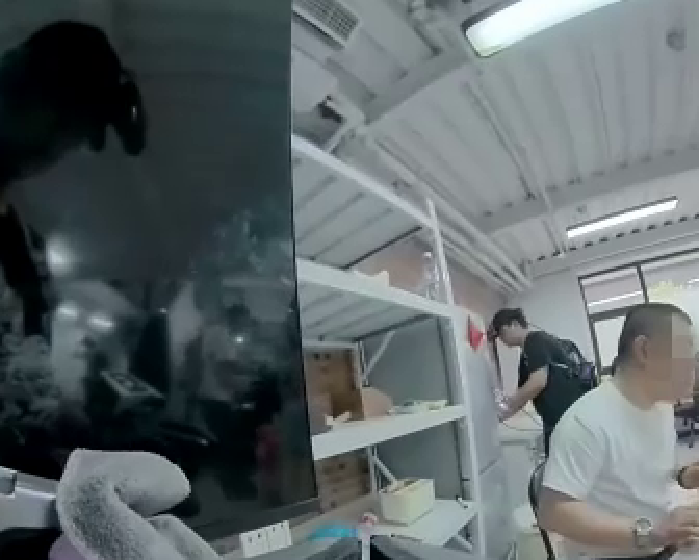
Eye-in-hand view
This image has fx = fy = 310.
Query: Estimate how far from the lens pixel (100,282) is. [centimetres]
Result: Maybe 20.6 cm.
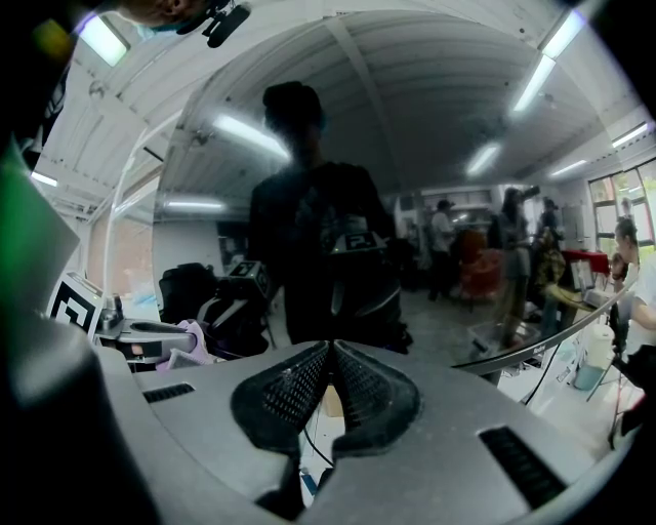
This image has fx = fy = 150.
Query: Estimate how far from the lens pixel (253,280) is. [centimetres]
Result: Maybe 23.8 cm.
